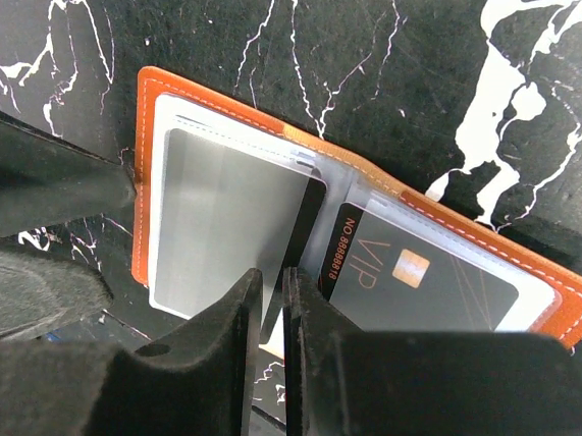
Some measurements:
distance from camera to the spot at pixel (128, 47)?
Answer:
Depth: 0.15 m.
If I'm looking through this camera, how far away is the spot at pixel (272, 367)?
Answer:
Close to 0.19 m.
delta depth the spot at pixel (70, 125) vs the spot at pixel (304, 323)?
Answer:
Something like 0.09 m.
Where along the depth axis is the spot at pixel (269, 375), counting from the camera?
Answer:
About 0.19 m.
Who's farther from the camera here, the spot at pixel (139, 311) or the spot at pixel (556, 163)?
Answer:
The spot at pixel (139, 311) is further away.
